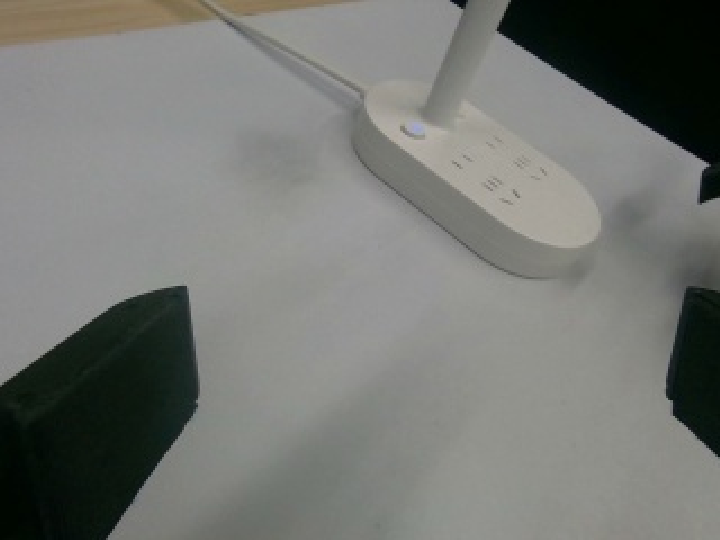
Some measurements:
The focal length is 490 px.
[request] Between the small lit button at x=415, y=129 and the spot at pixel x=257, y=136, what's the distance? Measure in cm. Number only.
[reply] 10.1
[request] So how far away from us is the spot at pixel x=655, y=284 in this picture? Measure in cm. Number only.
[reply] 32.8
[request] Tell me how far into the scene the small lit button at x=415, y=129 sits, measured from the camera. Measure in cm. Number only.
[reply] 30.9
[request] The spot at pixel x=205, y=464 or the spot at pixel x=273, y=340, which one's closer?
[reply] spot at pixel x=205, y=464
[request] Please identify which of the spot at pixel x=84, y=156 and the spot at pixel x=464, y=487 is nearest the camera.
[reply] spot at pixel x=464, y=487
